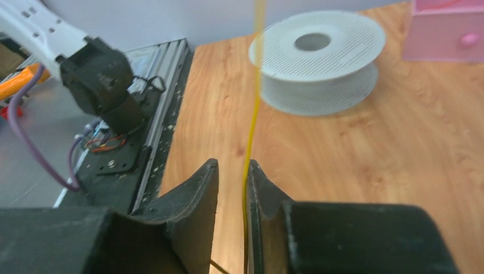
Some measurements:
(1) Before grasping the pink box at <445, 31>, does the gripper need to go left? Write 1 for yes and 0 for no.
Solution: 0
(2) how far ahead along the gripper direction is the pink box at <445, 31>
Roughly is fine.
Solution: The fingertips would draw even with the pink box at <445, 31> after a forward move of 0.25 metres.
